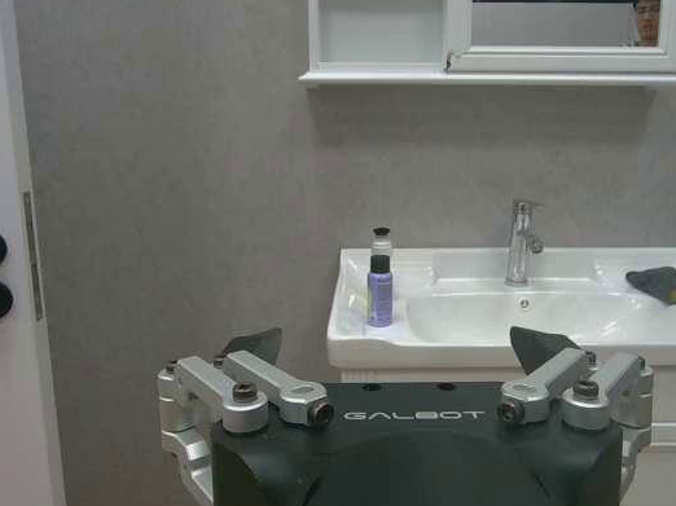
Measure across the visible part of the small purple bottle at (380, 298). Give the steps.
Actual size ≈ 12.8 cm
Opposite edges: (380, 254), (380, 326)
Size in the image = 326 − 254 = 72 px
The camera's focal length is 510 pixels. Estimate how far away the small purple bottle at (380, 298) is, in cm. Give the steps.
Depth = focal length × actual size ÷ size in the image = 510 × 12.8 ÷ 72 = 90.7 cm
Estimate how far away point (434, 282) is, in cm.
114.6
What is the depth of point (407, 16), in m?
1.108
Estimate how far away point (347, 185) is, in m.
1.172
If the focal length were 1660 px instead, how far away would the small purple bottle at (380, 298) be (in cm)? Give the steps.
Depth = focal length × actual size ÷ size in the image = 1660 × 12.8 ÷ 72 = 295.1 cm
